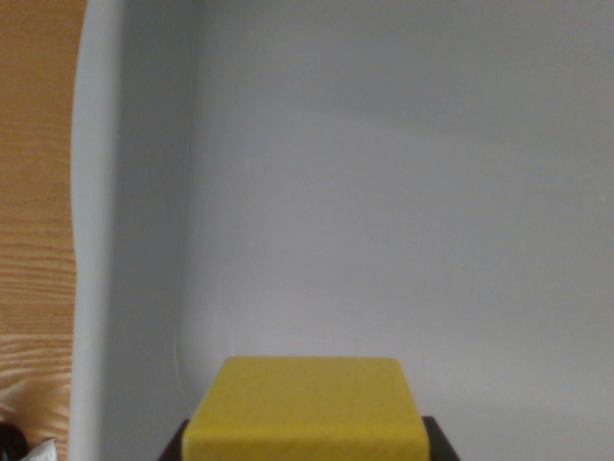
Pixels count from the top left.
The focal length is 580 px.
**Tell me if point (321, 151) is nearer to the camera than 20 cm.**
nope

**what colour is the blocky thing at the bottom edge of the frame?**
Yellow

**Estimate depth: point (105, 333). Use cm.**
30.6 cm

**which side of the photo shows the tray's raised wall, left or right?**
Left side

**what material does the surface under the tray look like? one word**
Wood

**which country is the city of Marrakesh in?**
Marrakesh is in Morocco.

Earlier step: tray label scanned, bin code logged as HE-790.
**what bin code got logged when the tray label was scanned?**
HE-790

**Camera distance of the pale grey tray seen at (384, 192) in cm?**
39.4 cm

